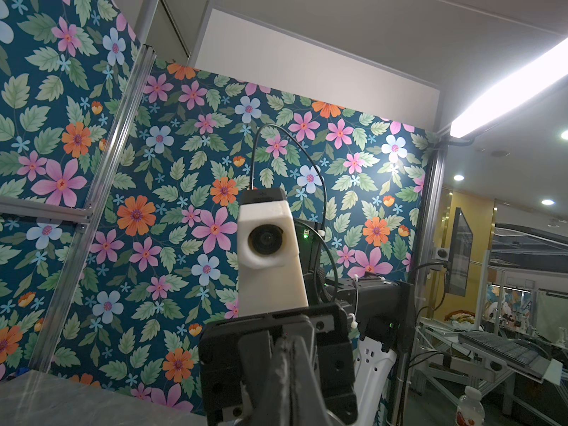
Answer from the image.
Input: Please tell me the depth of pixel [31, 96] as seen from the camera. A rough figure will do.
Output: 54 centimeters
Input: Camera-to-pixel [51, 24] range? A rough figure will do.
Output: 54 centimeters
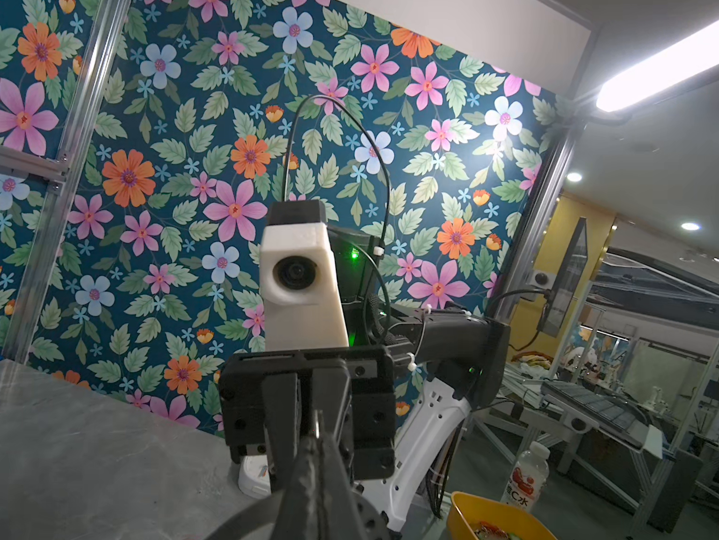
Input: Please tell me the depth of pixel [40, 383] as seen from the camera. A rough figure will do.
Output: 56 centimeters
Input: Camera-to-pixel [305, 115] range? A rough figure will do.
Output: 70 centimeters
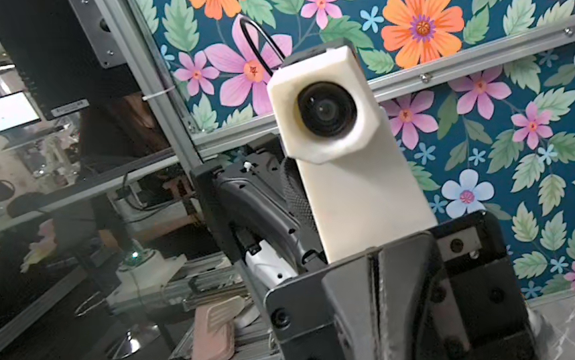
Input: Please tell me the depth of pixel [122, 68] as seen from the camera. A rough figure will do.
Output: 92 centimeters
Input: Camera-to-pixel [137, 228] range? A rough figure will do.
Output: 102 centimeters
